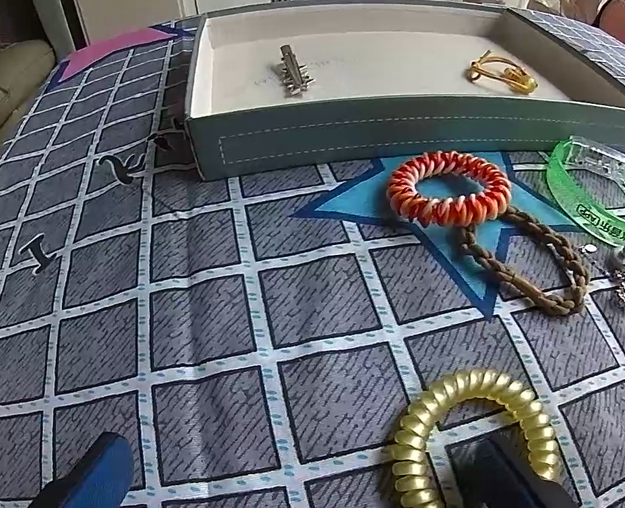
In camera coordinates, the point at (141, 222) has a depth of seven inches.
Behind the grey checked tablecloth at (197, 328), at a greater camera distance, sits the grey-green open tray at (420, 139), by two inches.
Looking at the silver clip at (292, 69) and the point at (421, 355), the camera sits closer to the point at (421, 355).
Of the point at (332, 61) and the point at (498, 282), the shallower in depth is the point at (498, 282).
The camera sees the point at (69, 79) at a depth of thirteen inches.
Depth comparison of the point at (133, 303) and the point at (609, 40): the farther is the point at (609, 40).
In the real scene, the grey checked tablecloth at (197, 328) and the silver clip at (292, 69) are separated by eight inches, point to point.
